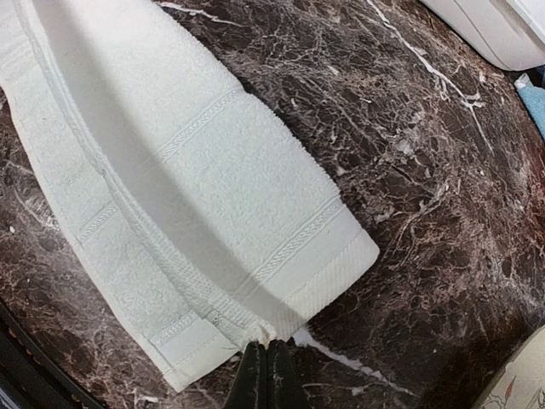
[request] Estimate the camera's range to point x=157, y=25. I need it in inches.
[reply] 6.1
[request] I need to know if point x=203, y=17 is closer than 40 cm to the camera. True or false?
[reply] true
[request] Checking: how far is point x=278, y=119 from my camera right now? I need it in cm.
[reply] 15.5
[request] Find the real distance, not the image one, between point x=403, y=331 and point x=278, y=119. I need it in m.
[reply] 0.148
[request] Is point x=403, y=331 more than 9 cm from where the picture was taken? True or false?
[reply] true
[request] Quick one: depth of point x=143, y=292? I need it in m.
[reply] 0.140
